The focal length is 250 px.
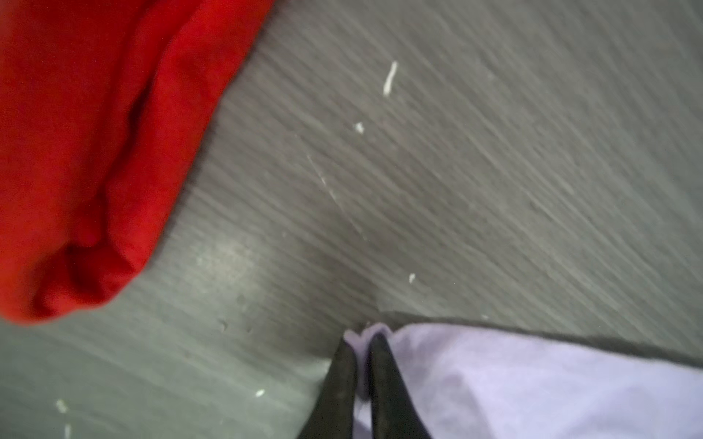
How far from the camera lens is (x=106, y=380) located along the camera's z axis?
0.289ft

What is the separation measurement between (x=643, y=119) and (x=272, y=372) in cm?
17.2

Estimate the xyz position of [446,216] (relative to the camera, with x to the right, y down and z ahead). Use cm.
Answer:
(3.2, 0.2, 9.3)

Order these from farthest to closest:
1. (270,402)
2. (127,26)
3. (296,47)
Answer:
(270,402) → (296,47) → (127,26)

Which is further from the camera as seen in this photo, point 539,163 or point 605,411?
point 605,411

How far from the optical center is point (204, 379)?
0.09 metres

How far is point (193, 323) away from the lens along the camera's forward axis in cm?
8.8

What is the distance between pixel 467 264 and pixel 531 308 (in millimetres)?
37

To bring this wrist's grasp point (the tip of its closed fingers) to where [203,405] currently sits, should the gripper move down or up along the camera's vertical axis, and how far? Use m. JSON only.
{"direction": "down", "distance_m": 0.019}

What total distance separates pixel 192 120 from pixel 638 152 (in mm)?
163

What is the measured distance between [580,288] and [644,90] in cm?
7.7

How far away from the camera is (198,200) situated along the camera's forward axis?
8.1cm

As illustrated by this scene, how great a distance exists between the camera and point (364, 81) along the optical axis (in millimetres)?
80

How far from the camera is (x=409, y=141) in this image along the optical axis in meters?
0.09

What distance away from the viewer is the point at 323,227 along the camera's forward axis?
0.288 ft

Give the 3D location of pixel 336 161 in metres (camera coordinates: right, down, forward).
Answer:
(-0.008, -0.016, 0.084)

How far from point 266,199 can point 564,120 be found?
0.366 feet

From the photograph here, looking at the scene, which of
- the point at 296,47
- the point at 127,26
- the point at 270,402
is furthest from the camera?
the point at 270,402

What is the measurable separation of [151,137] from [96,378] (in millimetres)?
85

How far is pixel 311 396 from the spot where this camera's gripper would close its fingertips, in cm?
2.8

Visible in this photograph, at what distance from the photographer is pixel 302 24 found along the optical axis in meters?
0.07

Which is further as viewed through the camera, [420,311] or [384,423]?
[420,311]

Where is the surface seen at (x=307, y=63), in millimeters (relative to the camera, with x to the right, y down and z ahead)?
(-17, -43, 77)

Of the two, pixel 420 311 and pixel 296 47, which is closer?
pixel 296 47

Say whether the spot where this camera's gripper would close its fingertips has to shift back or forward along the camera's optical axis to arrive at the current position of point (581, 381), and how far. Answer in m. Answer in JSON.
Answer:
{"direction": "forward", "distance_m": 0.018}

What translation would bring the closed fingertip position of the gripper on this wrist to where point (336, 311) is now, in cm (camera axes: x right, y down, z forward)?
(-0.8, -1.5, 0.0)

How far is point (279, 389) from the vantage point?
97 millimetres
